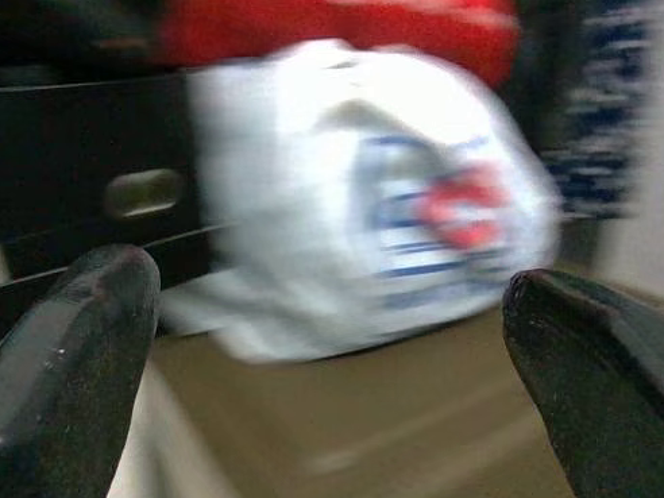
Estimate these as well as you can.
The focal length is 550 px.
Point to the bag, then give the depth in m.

374,212, 0.373 m

